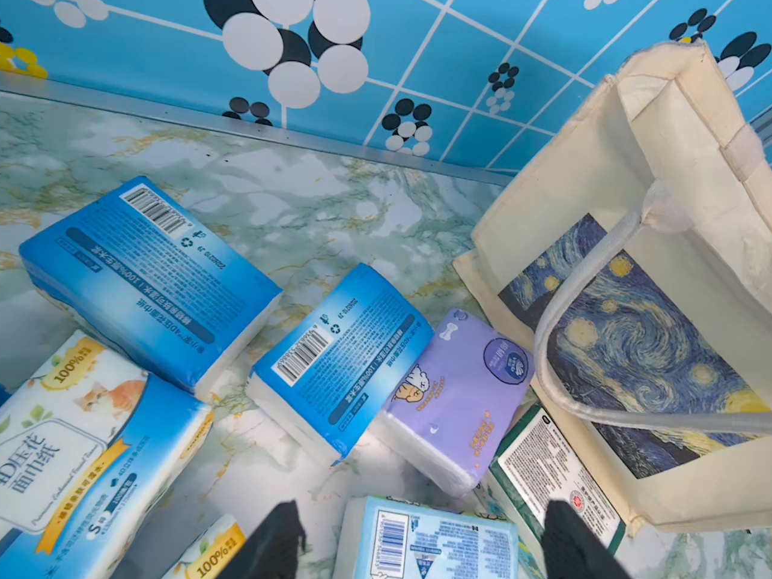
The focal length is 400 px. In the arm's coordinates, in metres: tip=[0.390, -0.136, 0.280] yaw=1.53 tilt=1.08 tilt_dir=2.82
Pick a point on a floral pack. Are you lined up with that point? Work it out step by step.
Floral pack: pixel (0, 548)
Spot straight below the gripper: (249, 546)
Gap right in the image ~ -0.121 m
Gap up in the image ~ -0.003 m
Image right, in the arm's axes = (cos(yaw), sin(yaw)) = (cos(1.53), sin(1.53)) = (0.041, 0.999)
Image up, in the arm's axes = (-sin(yaw), cos(yaw)) = (-0.999, 0.041)
Move = gap right * image right + gap up * image up = -0.121 * (0.041, 0.999) + (-0.003) * (-0.999, 0.041) = (-0.002, -0.121) m
Goal = tip + move = (0.390, -0.136) + (-0.002, -0.121) = (0.388, -0.257) m
Length of the move = sqrt((-0.002)**2 + (-0.121)**2) = 0.121 m
Lined up (within 0.02 m)? 0.121 >= 0.02, so no
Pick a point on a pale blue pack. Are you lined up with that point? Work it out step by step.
Pale blue pack: pixel (128, 262)
Spot straight below the gripper: (249, 546)
Gap right in the image ~ -0.117 m
Gap up in the image ~ 0.150 m
Image right, in the arm's axes = (cos(yaw), sin(yaw)) = (cos(1.53), sin(1.53)) = (0.041, 0.999)
Image up, in the arm's axes = (-sin(yaw), cos(yaw)) = (-0.999, 0.041)
Move = gap right * image right + gap up * image up = -0.117 * (0.041, 0.999) + 0.150 * (-0.999, 0.041) = (-0.155, -0.111) m
Goal = tip + move = (0.390, -0.136) + (-0.155, -0.111) = (0.235, -0.247) m
Length of the move = sqrt((-0.155)**2 + (-0.111)**2) = 0.191 m
Lined up (within 0.02 m)? 0.191 >= 0.02, so no
